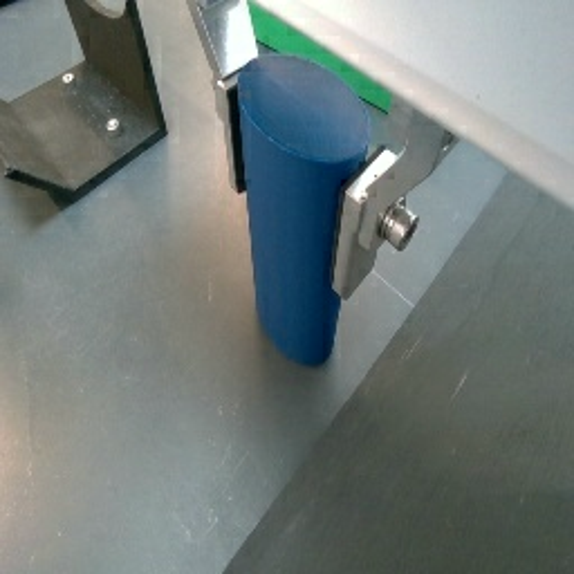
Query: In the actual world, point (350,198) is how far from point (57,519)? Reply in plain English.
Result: ~6.4 inches
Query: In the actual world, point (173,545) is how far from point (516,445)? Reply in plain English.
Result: ~5.2 inches
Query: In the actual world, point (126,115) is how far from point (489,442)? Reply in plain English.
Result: ~11.4 inches
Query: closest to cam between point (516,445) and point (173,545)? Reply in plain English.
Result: Pretty sure it's point (516,445).
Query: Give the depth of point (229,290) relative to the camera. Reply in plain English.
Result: It's about 8.1 inches away.
